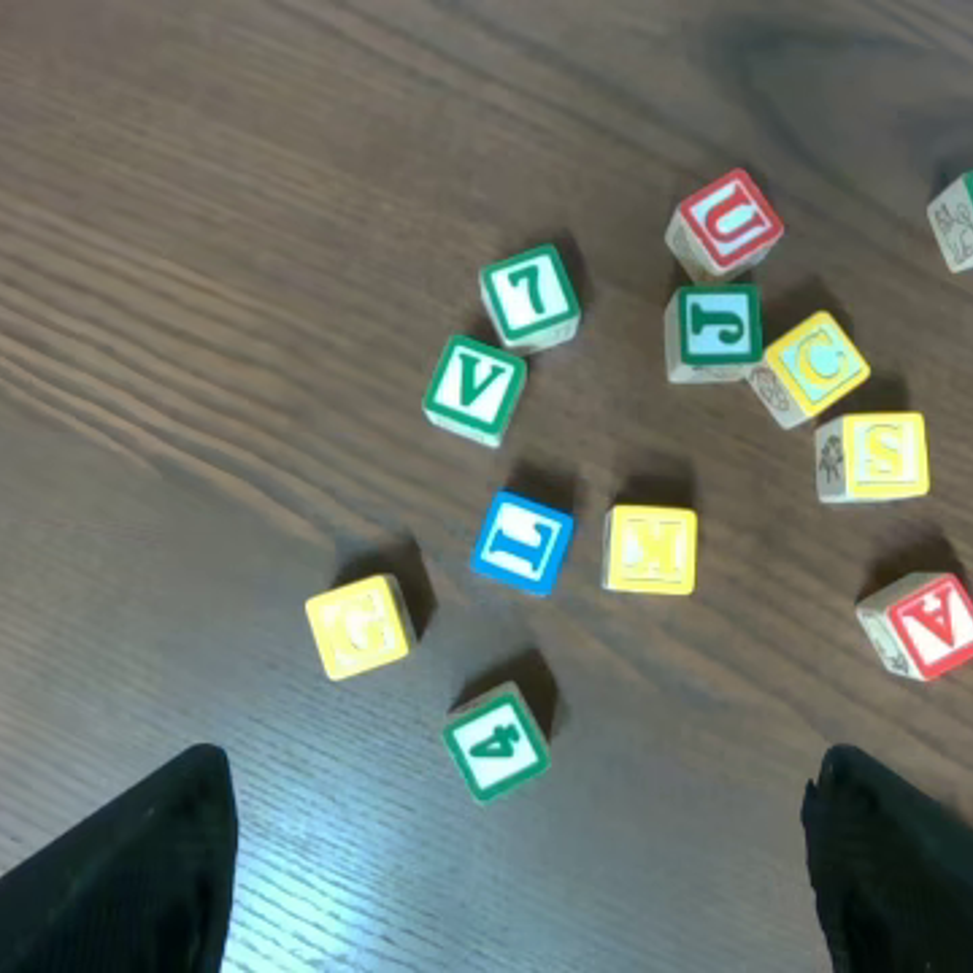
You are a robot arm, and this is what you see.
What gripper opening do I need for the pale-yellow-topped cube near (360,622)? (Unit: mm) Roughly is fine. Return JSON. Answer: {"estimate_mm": 33}
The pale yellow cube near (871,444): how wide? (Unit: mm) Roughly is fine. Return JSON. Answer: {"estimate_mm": 37}
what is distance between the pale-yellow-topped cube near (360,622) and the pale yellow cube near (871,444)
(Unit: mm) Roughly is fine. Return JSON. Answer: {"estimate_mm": 194}
